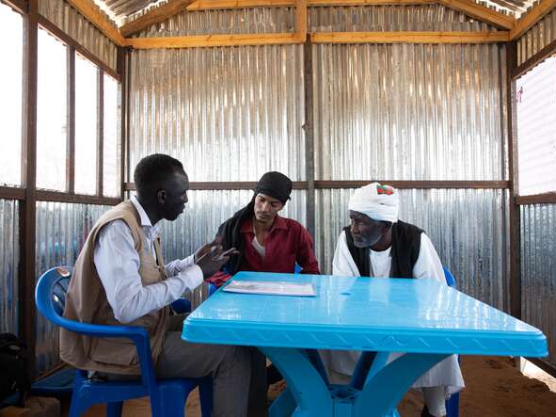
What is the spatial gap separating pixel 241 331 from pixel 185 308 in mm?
1724

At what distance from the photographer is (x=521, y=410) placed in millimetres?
3388

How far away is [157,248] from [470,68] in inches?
172

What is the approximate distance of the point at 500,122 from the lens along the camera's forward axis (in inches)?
197

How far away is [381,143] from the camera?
501cm

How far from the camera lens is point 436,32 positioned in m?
4.93

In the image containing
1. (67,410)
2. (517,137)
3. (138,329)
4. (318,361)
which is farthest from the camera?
(517,137)

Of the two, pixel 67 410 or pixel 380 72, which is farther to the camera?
pixel 380 72

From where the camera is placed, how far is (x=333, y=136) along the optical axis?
5.03 meters

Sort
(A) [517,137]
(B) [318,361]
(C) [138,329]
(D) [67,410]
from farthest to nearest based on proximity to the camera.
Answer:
(A) [517,137], (D) [67,410], (B) [318,361], (C) [138,329]

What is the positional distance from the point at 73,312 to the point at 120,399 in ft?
1.55

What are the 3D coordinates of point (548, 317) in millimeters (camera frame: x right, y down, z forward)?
(2663, 1076, 4196)

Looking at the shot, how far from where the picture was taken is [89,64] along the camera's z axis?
4.53 meters

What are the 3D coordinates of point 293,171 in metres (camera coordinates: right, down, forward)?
(0.19, -0.44, 5.03)

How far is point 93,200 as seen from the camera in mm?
4452

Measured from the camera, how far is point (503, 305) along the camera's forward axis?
4887 millimetres

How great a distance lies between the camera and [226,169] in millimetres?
5089

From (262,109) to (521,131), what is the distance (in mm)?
2995

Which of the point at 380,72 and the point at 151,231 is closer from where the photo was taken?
the point at 151,231

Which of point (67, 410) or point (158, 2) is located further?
point (158, 2)

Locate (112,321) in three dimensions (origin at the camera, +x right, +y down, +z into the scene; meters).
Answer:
(-0.79, 0.54, 2.01)

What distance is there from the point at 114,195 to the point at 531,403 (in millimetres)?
4711

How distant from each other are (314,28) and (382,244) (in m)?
3.28
